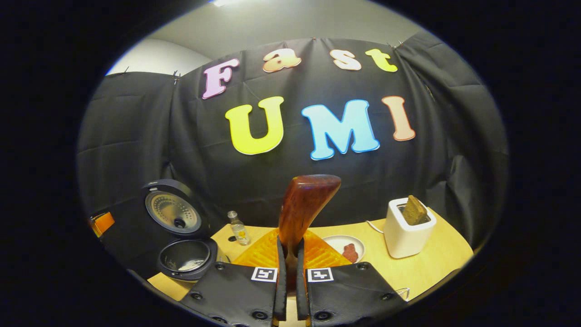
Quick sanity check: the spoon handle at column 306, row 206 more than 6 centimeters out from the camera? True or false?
true
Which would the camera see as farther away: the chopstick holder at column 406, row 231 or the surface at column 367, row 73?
That would be the surface at column 367, row 73.
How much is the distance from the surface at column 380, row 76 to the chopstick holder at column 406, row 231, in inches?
Roughly 37 inches.
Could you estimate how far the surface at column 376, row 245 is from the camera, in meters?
Roughly 0.41 meters.
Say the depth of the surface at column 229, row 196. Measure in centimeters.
83 centimeters from the camera.
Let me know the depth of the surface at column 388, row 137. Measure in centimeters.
The camera is 65 centimeters from the surface at column 388, row 137.
